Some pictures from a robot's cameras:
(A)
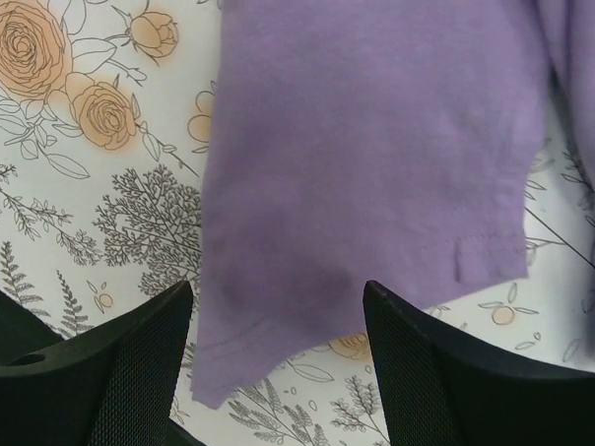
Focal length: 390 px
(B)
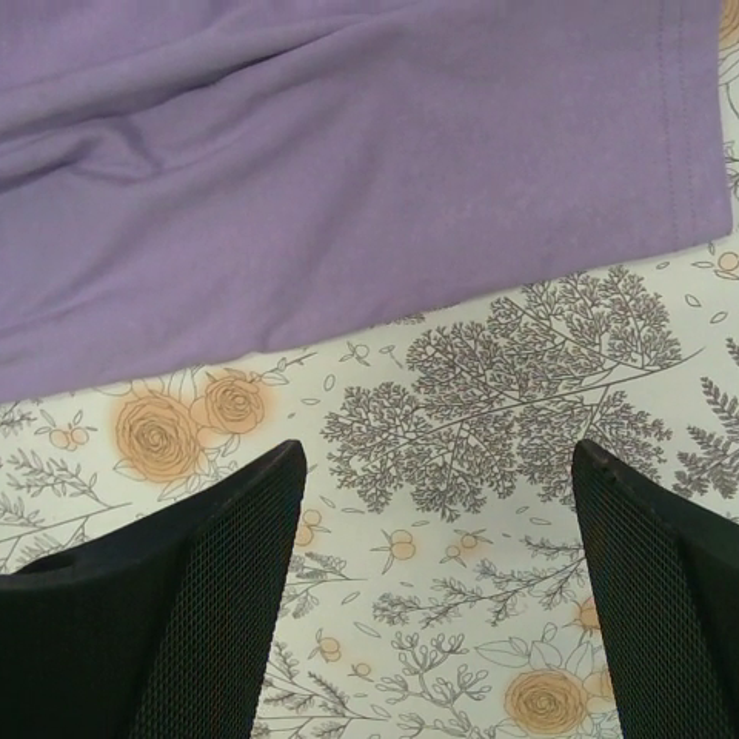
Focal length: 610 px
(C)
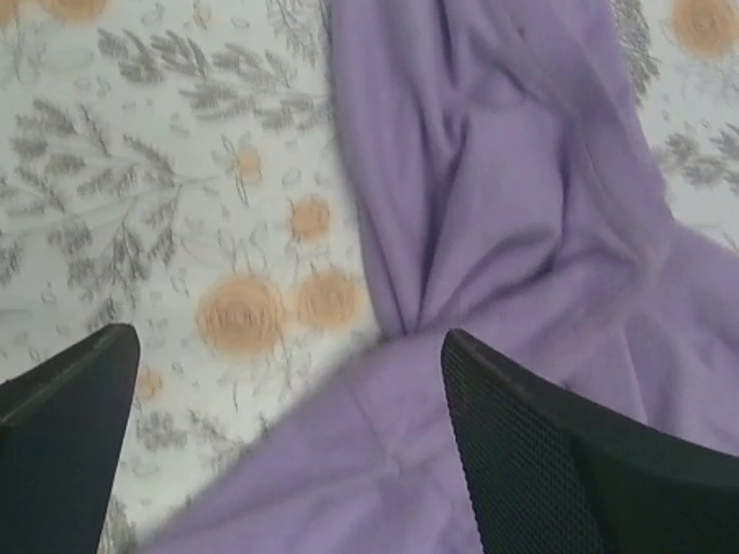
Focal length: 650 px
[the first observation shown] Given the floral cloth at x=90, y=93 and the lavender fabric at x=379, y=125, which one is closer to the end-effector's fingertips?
the lavender fabric
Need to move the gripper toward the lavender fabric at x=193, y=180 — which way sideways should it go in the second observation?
left
